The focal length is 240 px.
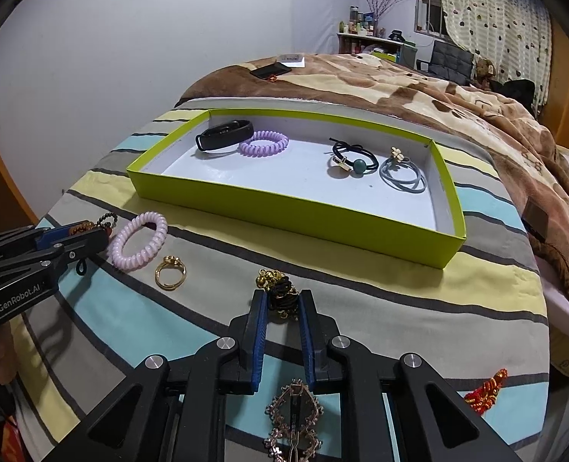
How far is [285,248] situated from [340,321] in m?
0.060

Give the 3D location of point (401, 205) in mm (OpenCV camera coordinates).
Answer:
(98, -22, 178)

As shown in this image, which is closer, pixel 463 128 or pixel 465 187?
pixel 465 187

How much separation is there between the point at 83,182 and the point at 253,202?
28.8 centimetres

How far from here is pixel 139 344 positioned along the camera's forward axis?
4.27 inches

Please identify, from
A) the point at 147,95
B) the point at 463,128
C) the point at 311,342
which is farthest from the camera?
the point at 147,95

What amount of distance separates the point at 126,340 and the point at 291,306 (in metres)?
0.106

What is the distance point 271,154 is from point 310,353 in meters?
0.201

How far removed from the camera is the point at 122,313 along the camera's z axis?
121mm

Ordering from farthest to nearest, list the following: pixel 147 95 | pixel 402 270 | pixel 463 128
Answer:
pixel 147 95 → pixel 463 128 → pixel 402 270

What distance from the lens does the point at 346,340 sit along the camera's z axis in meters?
0.073

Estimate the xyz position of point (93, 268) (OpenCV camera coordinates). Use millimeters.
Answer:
(-159, 29, 146)

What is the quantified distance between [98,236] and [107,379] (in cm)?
10.7

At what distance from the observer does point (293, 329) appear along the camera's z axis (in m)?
0.118

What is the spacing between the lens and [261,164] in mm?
220

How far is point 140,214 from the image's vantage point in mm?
185

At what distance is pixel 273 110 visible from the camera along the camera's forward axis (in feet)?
0.825

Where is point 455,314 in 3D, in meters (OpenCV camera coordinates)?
(0.110, 0.052, 0.114)

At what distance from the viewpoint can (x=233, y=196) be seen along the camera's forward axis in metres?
0.153

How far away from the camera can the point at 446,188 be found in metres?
0.160

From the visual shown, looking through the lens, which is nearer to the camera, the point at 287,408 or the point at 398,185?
the point at 287,408

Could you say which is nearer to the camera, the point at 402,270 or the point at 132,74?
the point at 402,270

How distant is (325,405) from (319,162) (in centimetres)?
19.9
